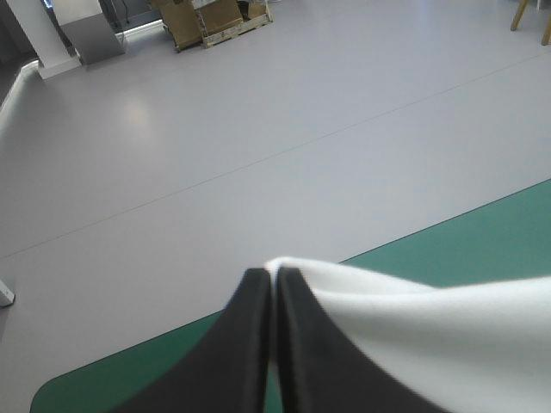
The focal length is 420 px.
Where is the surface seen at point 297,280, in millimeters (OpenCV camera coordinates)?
(6, 24, 106)

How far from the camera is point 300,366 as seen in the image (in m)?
0.07

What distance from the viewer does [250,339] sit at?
8.0 centimetres

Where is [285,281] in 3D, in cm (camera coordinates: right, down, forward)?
(0.3, 2.4, 10.4)

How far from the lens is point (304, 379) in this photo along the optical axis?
0.07m

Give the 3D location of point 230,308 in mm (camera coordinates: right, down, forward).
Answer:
(-9, 27, 92)

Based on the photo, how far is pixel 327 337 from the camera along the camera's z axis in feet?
0.27

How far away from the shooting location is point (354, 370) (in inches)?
2.75

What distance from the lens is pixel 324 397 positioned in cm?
6.2

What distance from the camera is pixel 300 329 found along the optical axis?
0.08 m

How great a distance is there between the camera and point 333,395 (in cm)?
6.2

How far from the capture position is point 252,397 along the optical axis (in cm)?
6.2
